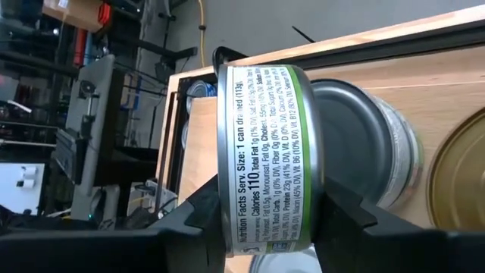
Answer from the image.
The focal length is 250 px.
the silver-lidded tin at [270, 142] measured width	3.3 centimetres
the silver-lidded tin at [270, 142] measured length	7.0 centimetres
